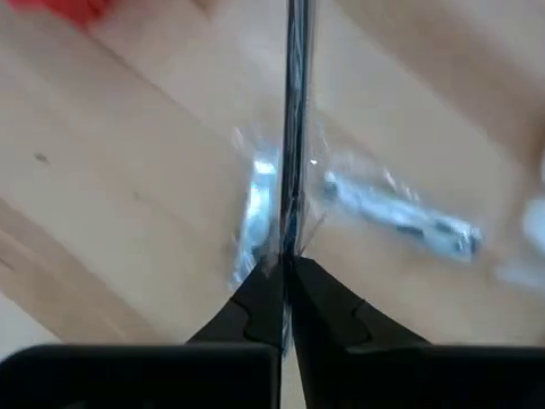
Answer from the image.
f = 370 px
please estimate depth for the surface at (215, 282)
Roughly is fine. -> 19 centimeters
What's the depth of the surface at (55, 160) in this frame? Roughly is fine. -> 18 centimeters
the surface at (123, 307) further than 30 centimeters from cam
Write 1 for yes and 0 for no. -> 0
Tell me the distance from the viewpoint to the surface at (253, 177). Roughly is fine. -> 19 centimeters
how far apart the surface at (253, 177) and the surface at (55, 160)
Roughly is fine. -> 10 centimeters
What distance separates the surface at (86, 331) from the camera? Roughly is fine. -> 18 centimeters
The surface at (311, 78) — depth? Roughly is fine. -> 19 centimeters
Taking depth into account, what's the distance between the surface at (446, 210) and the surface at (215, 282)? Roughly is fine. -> 12 centimeters
